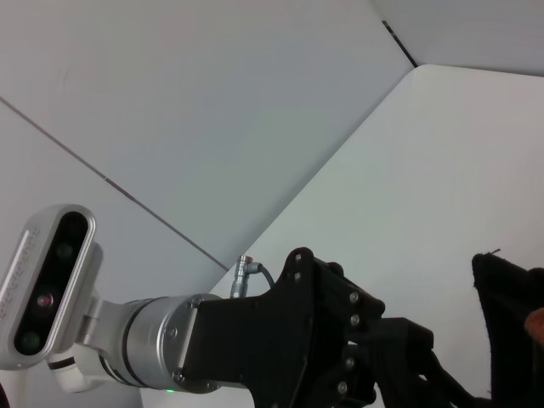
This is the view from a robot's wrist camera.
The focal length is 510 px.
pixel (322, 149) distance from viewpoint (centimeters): 76.1
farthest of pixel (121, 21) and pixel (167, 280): pixel (167, 280)
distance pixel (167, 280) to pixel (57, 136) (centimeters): 24.5
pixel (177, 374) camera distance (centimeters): 26.1
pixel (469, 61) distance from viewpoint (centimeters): 65.3
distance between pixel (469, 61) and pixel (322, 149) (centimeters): 22.7
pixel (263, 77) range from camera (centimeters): 69.1
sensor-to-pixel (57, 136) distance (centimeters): 61.6
